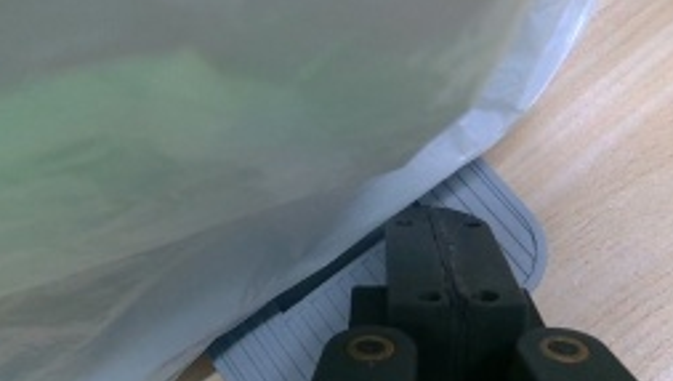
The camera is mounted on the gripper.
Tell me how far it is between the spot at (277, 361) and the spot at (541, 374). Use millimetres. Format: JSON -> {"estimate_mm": 62}
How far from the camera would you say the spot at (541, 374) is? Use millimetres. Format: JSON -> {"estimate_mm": 62}
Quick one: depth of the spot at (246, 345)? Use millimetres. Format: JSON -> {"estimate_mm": 125}
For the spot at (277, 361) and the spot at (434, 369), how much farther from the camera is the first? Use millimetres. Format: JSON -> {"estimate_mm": 35}
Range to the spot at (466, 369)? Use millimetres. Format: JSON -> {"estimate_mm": 76}
